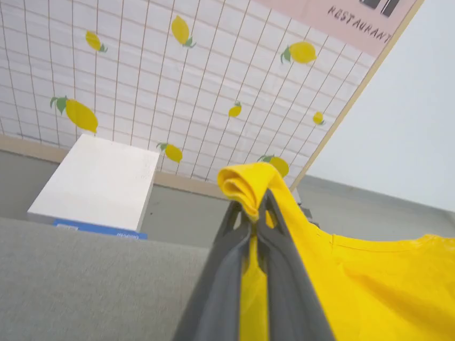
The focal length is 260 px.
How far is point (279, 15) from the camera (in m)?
0.568
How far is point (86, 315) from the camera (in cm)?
25.6
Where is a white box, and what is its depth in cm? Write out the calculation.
Position in the image: (97, 182)
Endpoints: (51, 176), (149, 195)
Span in pixels = √((149 − 51)² + (195 − 176)²) = 100 px
Actual span ≈ 23.4 cm
Depth = focal length × actual span ÷ span in pixels = 260 × 23.4 ÷ 100 = 60.8 cm
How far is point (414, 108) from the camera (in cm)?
96.7
